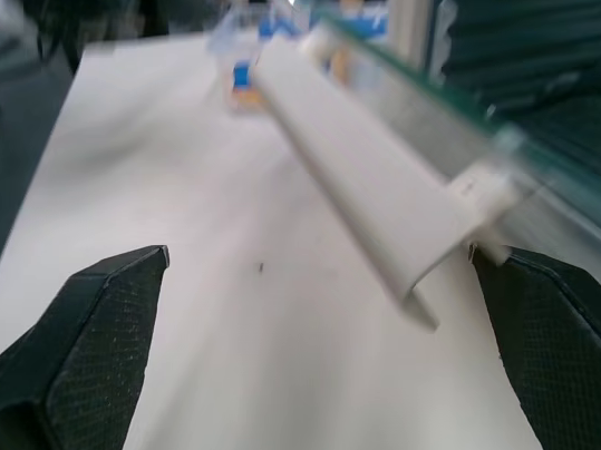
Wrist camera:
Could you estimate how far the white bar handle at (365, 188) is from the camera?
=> The white bar handle at (365, 188) has a depth from the camera of 4.4 inches.
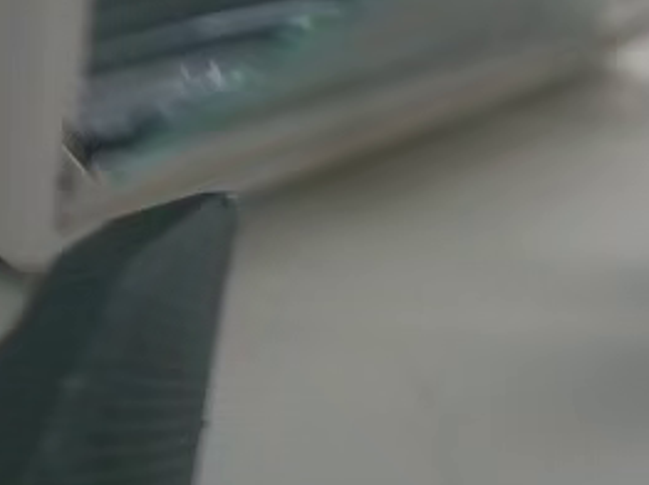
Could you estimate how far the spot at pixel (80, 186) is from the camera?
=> The spot at pixel (80, 186) has a depth from the camera of 9.3 inches.
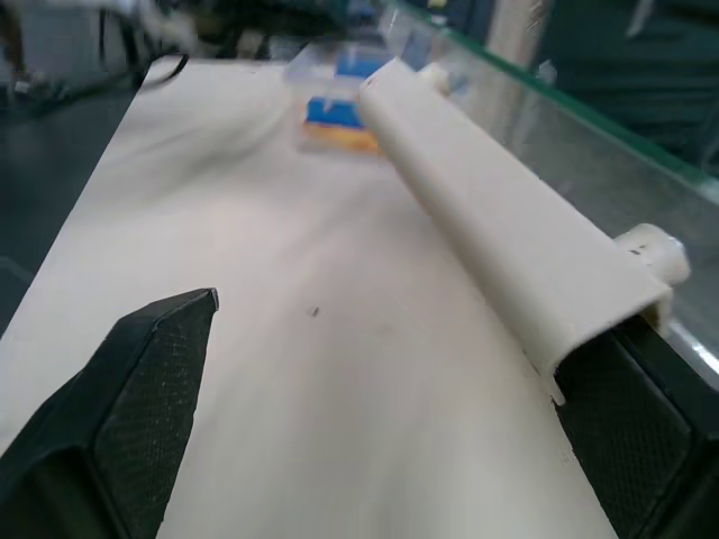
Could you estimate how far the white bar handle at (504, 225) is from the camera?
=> The white bar handle at (504, 225) has a depth from the camera of 3.5 inches.
